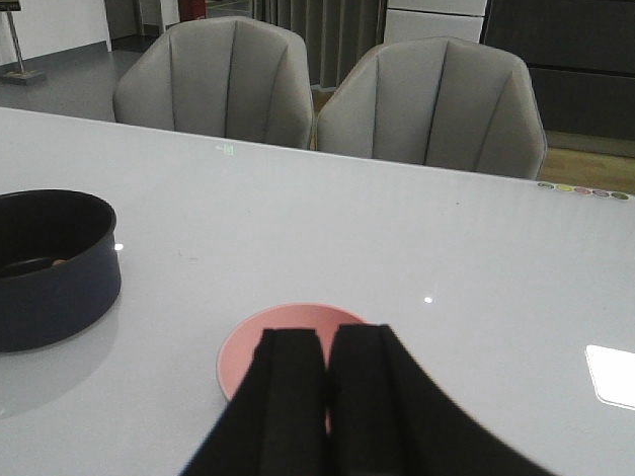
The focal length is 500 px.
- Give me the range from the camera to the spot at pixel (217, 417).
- In camera coordinates, the spot at pixel (217, 417) has a depth of 407 mm.
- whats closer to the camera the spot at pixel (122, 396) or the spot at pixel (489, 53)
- Measured from the camera, the closer of the spot at pixel (122, 396) and the spot at pixel (489, 53) is the spot at pixel (122, 396).
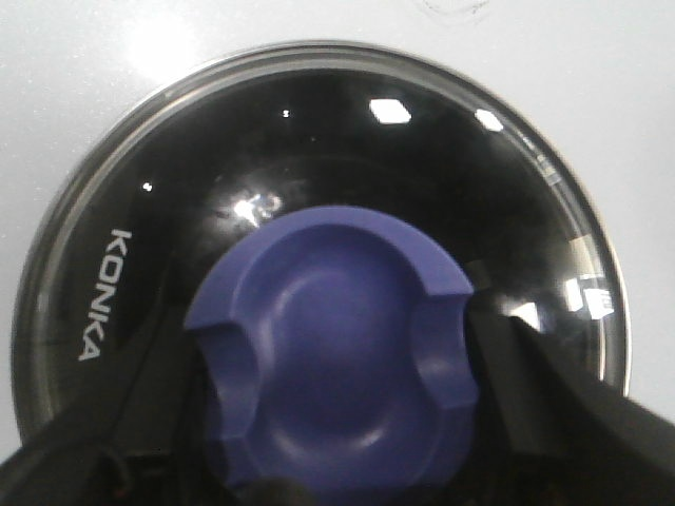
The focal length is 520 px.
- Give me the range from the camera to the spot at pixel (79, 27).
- In camera coordinates, the spot at pixel (79, 27) has a depth of 243 mm.
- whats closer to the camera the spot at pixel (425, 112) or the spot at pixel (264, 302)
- Measured from the camera, the closer of the spot at pixel (425, 112) and the spot at pixel (264, 302) is the spot at pixel (264, 302).
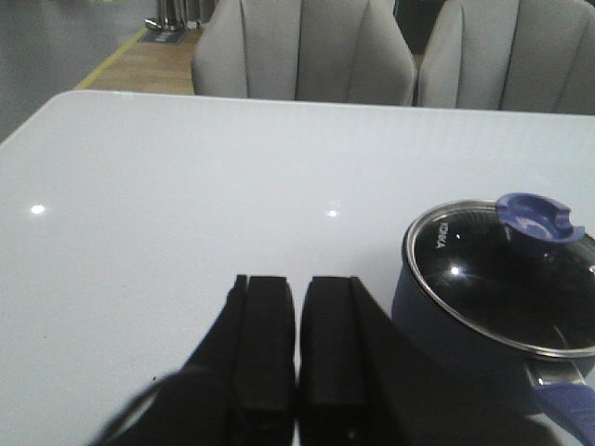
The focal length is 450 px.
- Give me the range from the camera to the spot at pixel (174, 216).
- In camera coordinates, the spot at pixel (174, 216) has a depth of 533 mm.
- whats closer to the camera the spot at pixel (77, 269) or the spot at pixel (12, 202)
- Measured from the camera, the closer of the spot at pixel (77, 269) and the spot at pixel (12, 202) is the spot at pixel (77, 269).
